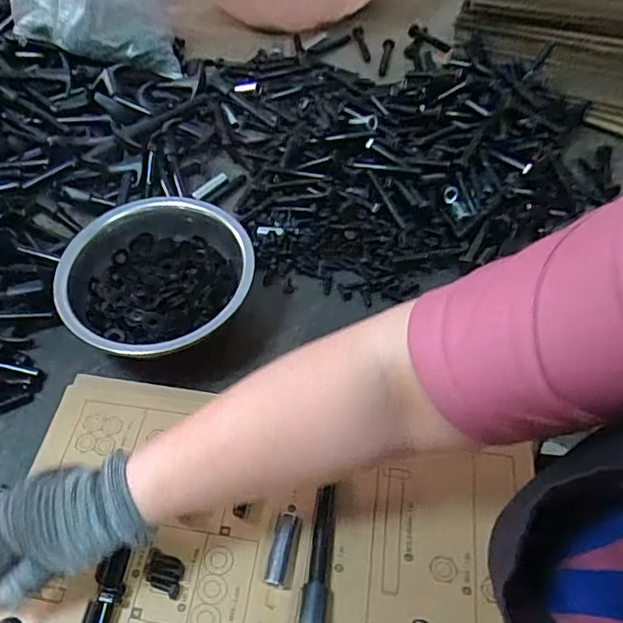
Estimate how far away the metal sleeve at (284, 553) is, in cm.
38.2
